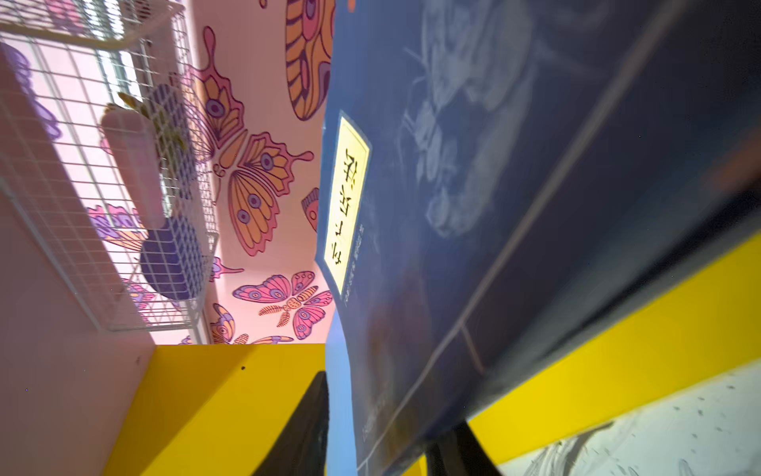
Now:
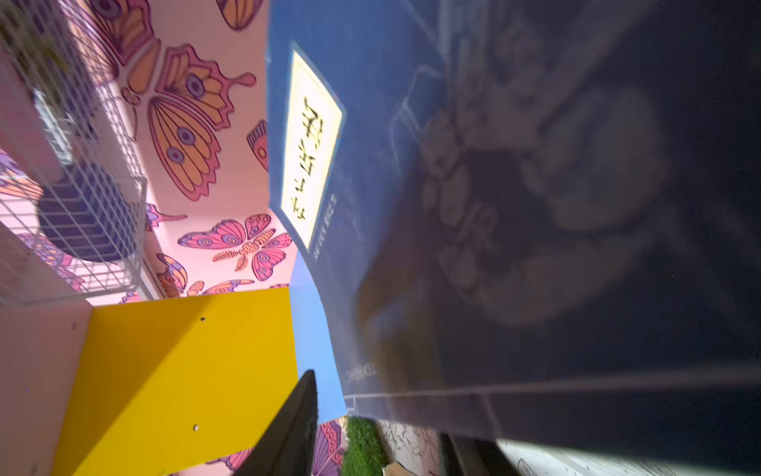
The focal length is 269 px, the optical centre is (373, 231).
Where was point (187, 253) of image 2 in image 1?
[238, 305]
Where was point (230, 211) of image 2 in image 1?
[280, 267]
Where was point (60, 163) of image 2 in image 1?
[164, 216]
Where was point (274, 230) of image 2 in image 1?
[316, 287]
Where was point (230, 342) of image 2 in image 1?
[264, 394]
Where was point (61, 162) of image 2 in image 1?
[165, 215]
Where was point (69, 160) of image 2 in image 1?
[170, 214]
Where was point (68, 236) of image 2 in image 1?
[157, 272]
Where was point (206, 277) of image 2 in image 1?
[251, 331]
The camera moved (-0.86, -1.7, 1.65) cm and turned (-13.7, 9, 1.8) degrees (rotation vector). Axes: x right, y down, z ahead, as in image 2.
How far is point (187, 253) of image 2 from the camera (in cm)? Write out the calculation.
Same point in image 1: (238, 305)
Lens distortion: small
Without the rotation = (238, 305) rotated by (13.7, -9, -1.8) degrees = (189, 248)
Disparity in y = 248 - 253 = -5 px, too small to triangulate
Depth by eye ~ 52.7 cm
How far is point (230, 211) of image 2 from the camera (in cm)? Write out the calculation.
Same point in image 1: (280, 267)
Lens distortion: small
Without the rotation = (280, 267) rotated by (13.7, -9, -1.8) degrees = (230, 206)
Disparity in y = 206 - 211 = -5 px, too small to triangulate
Depth by eye ~ 47.3 cm
